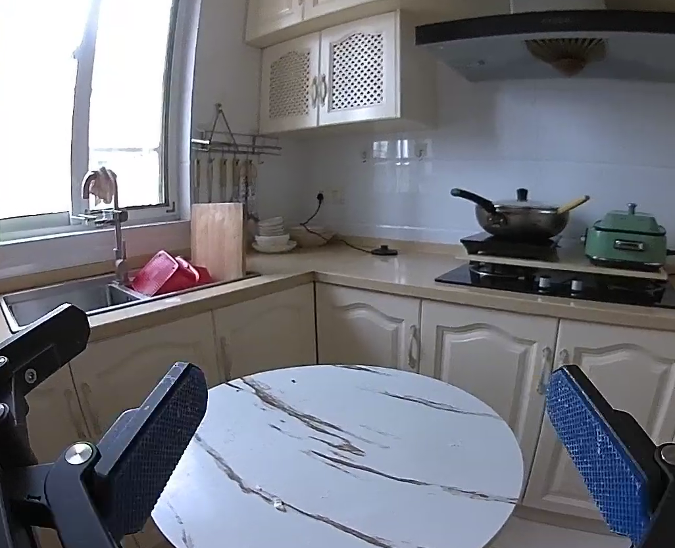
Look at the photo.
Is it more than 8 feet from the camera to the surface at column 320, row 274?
no
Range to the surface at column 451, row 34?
The surface at column 451, row 34 appears at a camera distance of 3.5 feet.
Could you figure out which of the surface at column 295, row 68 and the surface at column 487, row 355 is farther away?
Seen from the camera, of the surface at column 295, row 68 and the surface at column 487, row 355 the further one is the surface at column 295, row 68.
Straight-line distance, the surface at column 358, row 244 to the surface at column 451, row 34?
From the surface at column 358, row 244 to the surface at column 451, row 34 it is 3.5 feet.
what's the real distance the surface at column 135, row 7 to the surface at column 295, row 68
From the surface at column 135, row 7 to the surface at column 295, row 68 it is 2.7 feet.
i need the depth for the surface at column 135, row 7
The depth of the surface at column 135, row 7 is 4.5 feet.
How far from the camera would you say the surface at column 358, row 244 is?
In this image, the depth of the surface at column 358, row 244 is roughly 6.3 feet.
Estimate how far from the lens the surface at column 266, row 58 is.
Seen from the camera, the surface at column 266, row 58 lies at a depth of 5.8 feet.
